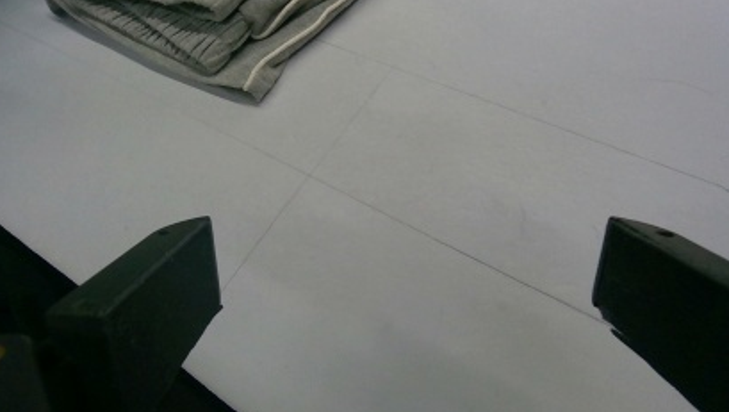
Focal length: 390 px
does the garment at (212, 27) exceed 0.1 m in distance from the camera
yes
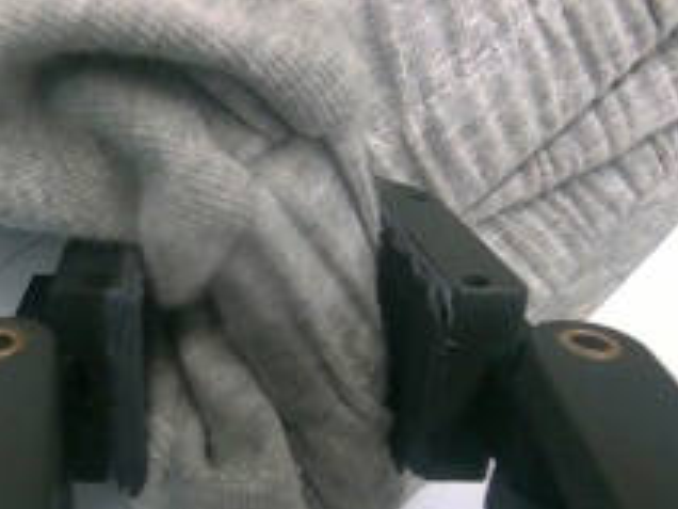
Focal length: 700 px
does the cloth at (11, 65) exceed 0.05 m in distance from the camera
yes
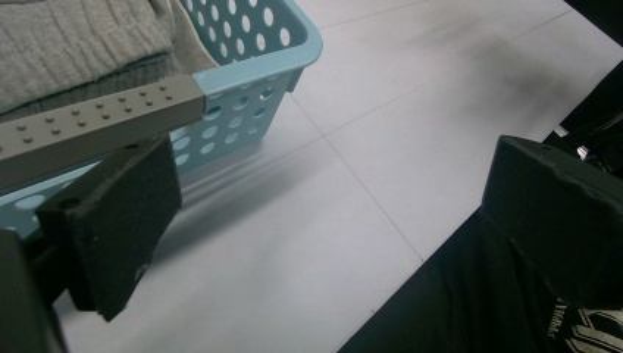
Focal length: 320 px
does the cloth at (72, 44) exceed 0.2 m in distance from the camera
no
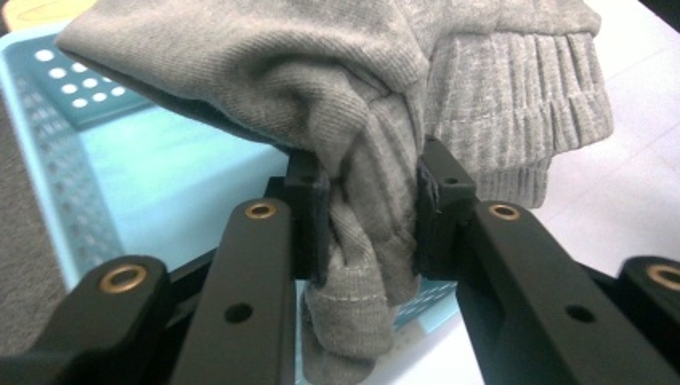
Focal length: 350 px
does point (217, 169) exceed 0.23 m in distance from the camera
yes
